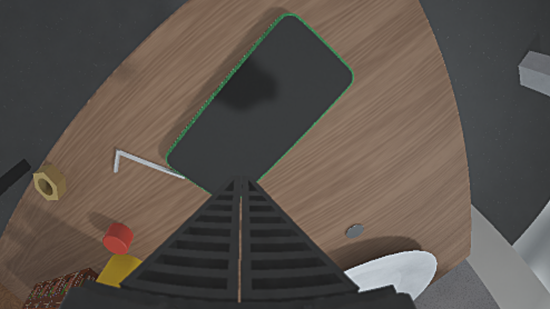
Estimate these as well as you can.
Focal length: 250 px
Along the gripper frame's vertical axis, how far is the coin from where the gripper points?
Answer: 11.6 cm down
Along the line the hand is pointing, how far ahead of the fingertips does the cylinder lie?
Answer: around 4.9 cm
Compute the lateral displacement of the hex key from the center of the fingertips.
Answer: 8.2 cm left
